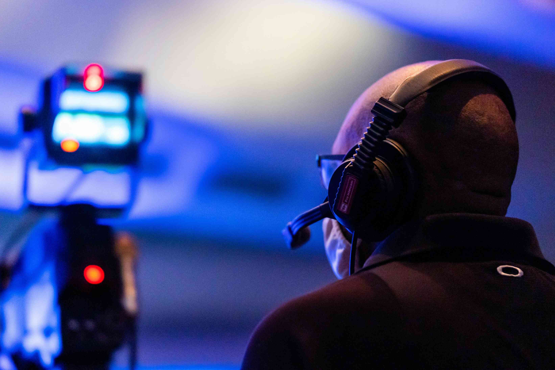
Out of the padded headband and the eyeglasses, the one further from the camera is the eyeglasses.
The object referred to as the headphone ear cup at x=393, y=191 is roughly 10 cm long.
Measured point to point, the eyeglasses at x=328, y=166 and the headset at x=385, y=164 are 16 cm apart.
